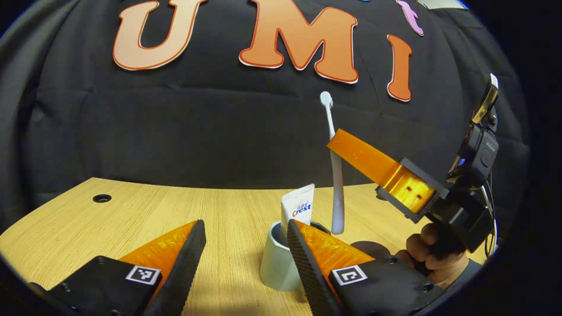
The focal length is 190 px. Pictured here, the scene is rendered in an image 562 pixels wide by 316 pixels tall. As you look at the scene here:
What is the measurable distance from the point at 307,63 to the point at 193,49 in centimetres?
33.0

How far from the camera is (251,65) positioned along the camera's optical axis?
45.5 cm

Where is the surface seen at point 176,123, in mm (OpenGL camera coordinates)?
(-287, 109, -456)

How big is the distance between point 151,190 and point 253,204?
0.320 metres

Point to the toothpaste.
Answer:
(297,209)

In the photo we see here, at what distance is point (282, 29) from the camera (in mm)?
434

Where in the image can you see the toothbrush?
(336, 170)

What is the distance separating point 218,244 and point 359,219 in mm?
370

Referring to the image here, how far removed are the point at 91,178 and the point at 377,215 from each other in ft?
3.099

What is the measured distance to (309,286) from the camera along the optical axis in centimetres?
8.3

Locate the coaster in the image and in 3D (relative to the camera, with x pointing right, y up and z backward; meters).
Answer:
(370,249), at (0.200, -0.217, -0.326)

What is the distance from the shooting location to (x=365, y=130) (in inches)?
25.50

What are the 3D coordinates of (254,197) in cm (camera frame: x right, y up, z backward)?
(-7.6, -13.5, -55.5)

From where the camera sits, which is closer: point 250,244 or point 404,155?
point 250,244

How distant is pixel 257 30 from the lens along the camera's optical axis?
1.372ft

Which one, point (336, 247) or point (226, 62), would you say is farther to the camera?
point (226, 62)

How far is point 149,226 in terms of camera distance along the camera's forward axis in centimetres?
31.0

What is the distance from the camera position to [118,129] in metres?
0.399

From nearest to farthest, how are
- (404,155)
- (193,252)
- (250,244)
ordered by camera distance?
1. (193,252)
2. (250,244)
3. (404,155)

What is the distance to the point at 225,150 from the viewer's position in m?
0.529

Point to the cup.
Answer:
(278,260)
